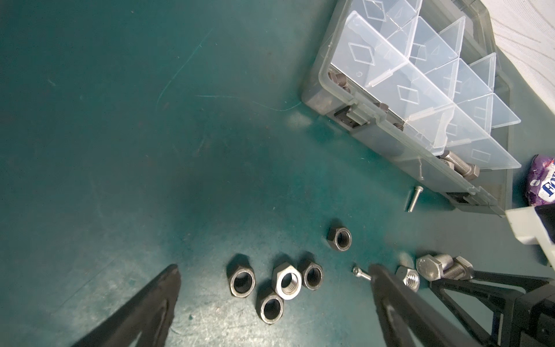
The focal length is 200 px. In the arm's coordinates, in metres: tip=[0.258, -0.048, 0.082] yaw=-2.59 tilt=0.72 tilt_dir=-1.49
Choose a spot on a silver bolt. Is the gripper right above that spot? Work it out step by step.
Silver bolt: pixel (419, 188)
Where the gripper would land: (238, 247)
Gap right in the image ≈ 0.233 m
Gap up in the image ≈ 0.049 m
Image right, in the arm's axes = (cos(yaw), sin(yaw)) = (cos(-2.59), sin(-2.59)) = (-0.852, -0.524)
Image up, in the arm's axes = (-sin(yaw), cos(yaw)) = (0.524, -0.852)
Move = gap right × image right + gap up × image up = 0.233 × (-0.852, -0.524) + 0.049 × (0.524, -0.852) = (-0.173, -0.164) m
New position = tip + move = (0.258, -0.048) + (-0.173, -0.164) = (0.085, -0.212) m
Length of the move = √((-0.173)² + (-0.164)²) = 0.238 m
Lined up (within 0.02 m)? 0.238 ≥ 0.02, so no
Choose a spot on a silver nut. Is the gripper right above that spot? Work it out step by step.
Silver nut: pixel (286, 287)
Where the gripper would land: (238, 247)
Gap right in the image ≈ 0.041 m
Gap up in the image ≈ -0.034 m
Image right, in the arm's axes = (cos(yaw), sin(yaw)) = (cos(-2.59), sin(-2.59)) = (-0.852, -0.524)
Image up, in the arm's axes = (-sin(yaw), cos(yaw)) = (0.524, -0.852)
Move = gap right × image right + gap up × image up = 0.041 × (-0.852, -0.524) + (-0.034) × (0.524, -0.852) = (-0.053, 0.007) m
New position = tip + move = (0.258, -0.048) + (-0.053, 0.007) = (0.205, -0.041) m
Length of the move = √((-0.053)² + 0.007²) = 0.053 m
Lined up (within 0.02 m)? 0.053 ≥ 0.02, so no
